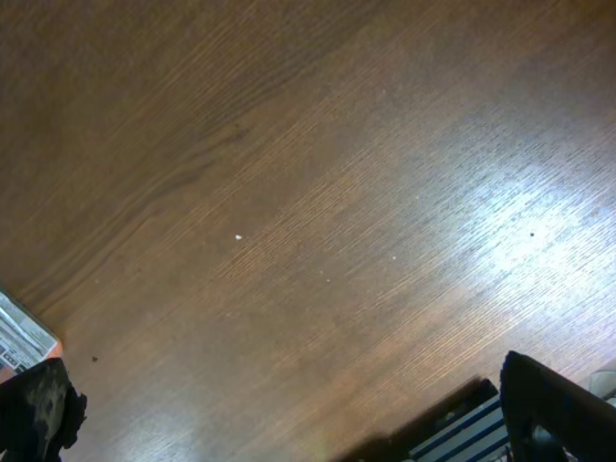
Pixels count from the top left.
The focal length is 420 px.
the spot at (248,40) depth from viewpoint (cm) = 30.6
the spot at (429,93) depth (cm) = 33.0
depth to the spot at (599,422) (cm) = 7.0
